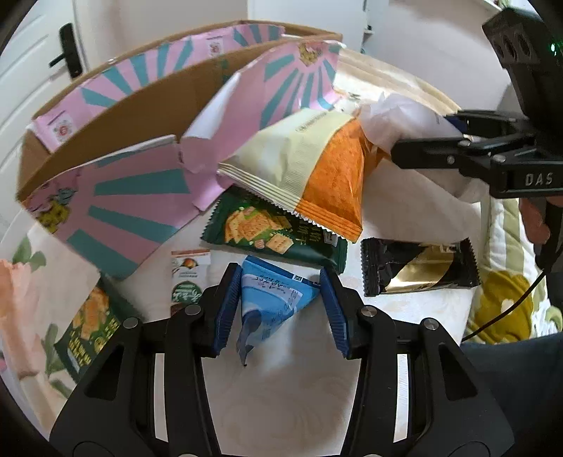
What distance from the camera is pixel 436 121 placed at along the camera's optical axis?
106 millimetres

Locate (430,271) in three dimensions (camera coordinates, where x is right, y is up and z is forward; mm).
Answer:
(102, -39, 120)

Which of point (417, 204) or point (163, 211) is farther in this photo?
point (417, 204)

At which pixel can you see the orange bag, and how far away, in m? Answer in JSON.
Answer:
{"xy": [299, 168], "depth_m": 0.125}

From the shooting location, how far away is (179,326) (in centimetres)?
6.3

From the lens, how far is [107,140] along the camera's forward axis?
6.7cm

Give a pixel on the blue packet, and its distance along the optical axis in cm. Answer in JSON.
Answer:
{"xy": [271, 302], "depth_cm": 10.0}

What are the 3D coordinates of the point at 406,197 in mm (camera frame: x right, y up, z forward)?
(109, 15, 169)

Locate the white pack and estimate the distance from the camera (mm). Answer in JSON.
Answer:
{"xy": [397, 119], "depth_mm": 108}

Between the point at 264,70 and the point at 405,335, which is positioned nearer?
the point at 405,335

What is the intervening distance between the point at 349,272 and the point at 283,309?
0.054 meters

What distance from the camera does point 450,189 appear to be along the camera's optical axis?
0.370 feet

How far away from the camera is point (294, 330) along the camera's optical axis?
0.110 metres

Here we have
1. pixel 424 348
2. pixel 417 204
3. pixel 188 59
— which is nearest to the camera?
pixel 424 348

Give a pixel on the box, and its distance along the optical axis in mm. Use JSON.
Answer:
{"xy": [116, 116], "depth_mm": 65}

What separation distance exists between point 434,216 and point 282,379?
173 millimetres

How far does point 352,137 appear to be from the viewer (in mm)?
129

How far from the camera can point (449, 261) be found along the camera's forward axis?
0.398 ft

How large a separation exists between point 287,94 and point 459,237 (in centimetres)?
19.7

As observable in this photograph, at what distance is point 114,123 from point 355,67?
40.8 cm

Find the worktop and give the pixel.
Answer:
[281,404]

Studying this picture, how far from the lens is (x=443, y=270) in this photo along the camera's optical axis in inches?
4.67
